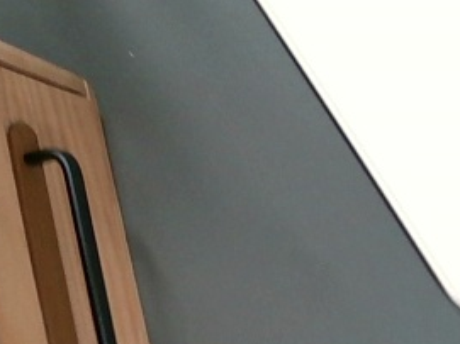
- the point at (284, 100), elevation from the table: 0 millimetres.
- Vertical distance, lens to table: 484 millimetres.
